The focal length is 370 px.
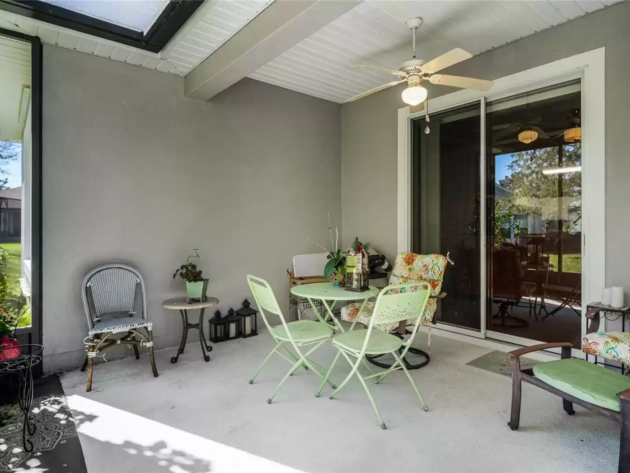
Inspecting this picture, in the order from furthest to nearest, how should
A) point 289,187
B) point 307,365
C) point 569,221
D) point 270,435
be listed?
point 289,187, point 569,221, point 307,365, point 270,435

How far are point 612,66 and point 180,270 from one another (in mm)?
4511

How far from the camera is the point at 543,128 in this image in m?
3.68

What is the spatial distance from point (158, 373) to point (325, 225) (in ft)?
9.97

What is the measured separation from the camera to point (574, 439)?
7.39 ft

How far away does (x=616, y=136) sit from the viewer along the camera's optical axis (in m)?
3.15

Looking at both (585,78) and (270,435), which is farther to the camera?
(585,78)

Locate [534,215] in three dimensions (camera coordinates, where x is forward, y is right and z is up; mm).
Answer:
(3722, 2185, 210)

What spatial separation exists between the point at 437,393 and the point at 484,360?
0.99 meters

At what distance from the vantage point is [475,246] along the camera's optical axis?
4187 mm

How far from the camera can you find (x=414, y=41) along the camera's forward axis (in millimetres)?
3291

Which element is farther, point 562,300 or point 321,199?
point 321,199

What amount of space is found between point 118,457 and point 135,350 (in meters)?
1.73

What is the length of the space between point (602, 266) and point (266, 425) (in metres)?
3.07

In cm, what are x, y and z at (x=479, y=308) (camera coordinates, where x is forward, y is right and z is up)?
(417, 183, -80)

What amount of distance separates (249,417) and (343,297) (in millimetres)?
1077

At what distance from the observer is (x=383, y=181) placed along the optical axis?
5084 mm

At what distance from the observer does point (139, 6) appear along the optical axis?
9.58 ft

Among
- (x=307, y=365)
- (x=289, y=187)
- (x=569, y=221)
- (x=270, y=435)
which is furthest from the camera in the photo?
(x=289, y=187)

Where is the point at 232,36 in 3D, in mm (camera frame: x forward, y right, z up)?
(3272, -722, 1742)

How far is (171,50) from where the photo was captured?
3519 mm

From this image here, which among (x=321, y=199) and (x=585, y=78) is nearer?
(x=585, y=78)

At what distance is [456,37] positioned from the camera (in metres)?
3.63
